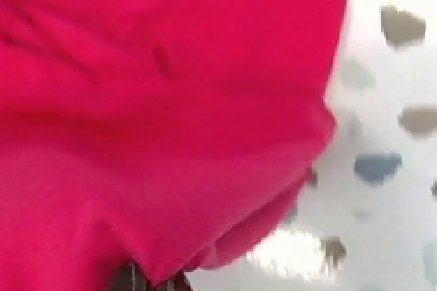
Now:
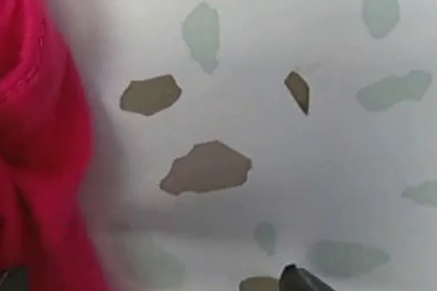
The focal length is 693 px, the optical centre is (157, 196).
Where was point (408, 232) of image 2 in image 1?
out of view
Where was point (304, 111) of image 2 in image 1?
out of view
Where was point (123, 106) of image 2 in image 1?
out of view
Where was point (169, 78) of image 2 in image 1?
out of view
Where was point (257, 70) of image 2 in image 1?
out of view
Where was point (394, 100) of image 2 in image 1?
out of view
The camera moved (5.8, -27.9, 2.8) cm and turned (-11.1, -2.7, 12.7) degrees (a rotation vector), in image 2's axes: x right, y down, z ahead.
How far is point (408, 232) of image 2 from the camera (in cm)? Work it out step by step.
Same point in image 1: out of view, so can't triangulate
Depth: about 14.8 cm
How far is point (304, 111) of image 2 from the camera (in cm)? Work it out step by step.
Same point in image 1: out of view, so can't triangulate
Depth: about 14.3 cm
